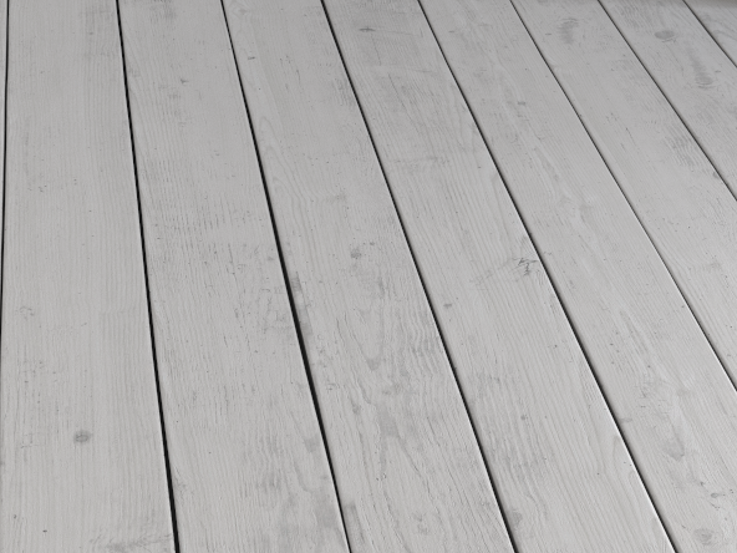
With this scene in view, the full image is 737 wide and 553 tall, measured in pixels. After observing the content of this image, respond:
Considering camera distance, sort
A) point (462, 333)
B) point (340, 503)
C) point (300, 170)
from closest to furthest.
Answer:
point (340, 503) → point (462, 333) → point (300, 170)

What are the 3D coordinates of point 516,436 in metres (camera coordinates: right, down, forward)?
(0.17, 0.19, 1.29)

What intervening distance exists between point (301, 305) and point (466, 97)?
54cm

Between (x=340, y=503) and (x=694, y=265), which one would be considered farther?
(x=694, y=265)

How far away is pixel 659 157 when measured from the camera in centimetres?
170

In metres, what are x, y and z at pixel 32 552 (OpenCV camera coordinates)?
(-0.34, 0.28, 1.15)

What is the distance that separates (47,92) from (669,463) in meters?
1.06

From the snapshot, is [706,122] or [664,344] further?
[706,122]

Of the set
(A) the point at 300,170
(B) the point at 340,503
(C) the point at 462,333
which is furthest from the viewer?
(A) the point at 300,170

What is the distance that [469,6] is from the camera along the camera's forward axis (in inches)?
78.1

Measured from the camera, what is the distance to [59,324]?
1.37 metres

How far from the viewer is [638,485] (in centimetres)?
125

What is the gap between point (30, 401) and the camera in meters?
1.29

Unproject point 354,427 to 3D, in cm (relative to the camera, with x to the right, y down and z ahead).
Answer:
(-2, 17, 128)

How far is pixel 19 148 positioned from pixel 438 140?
0.61m

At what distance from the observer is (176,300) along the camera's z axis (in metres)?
1.41

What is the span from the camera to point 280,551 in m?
1.16

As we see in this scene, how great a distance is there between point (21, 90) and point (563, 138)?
829mm

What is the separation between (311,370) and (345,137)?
467 millimetres

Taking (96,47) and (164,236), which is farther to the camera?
(96,47)

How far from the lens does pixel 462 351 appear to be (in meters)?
1.38

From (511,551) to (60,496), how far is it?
0.48 m

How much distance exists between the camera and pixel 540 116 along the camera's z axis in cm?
175
